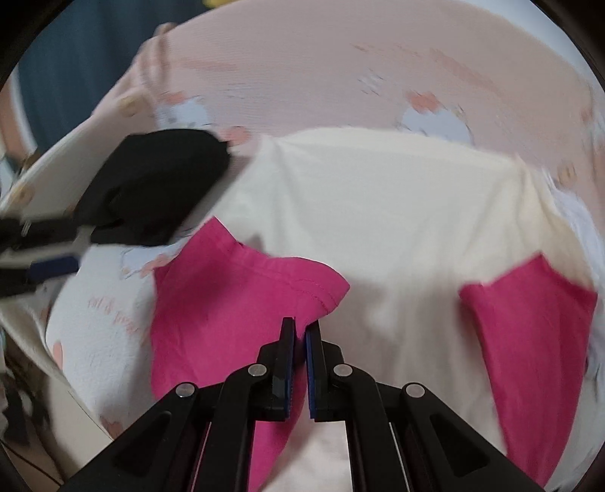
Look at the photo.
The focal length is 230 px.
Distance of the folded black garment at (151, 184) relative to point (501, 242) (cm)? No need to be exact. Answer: 42 cm.
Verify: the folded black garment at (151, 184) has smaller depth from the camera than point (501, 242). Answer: No.
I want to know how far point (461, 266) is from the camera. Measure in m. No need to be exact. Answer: 0.18 m.
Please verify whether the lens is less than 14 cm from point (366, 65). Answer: No.
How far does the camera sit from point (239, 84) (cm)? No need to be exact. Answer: 41 cm.
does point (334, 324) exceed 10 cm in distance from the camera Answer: Yes.
